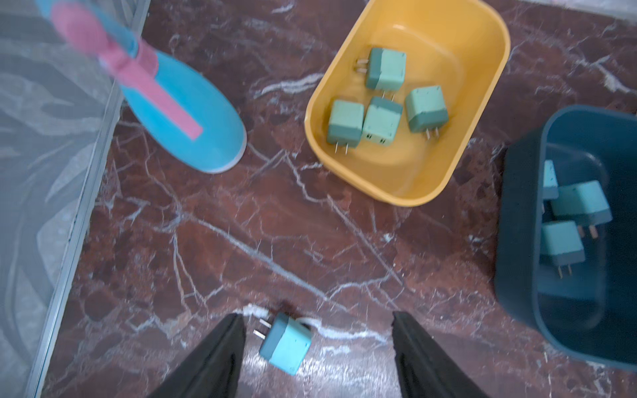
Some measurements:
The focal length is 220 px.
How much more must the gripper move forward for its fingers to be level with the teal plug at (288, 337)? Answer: I'd say 8.9 cm.
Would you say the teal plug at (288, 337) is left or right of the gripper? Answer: Left, as far as I can tell.
